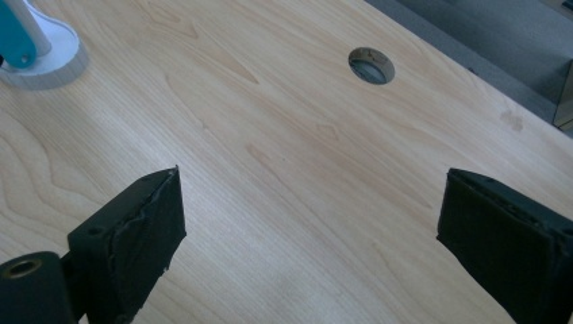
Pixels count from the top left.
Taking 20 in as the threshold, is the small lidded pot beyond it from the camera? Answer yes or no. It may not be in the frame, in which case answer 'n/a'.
n/a

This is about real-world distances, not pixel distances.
Measure point <449, 115> to point <46, 70>, straight line.
13.3 in

Find the depth of the stand. It may not be in the frame, in which case answer 'n/a'.
8.1 in

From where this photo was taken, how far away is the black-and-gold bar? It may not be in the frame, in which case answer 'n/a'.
n/a

From the camera, how far is the post? It may not be in the frame, in which case answer 'n/a'.
7.6 in

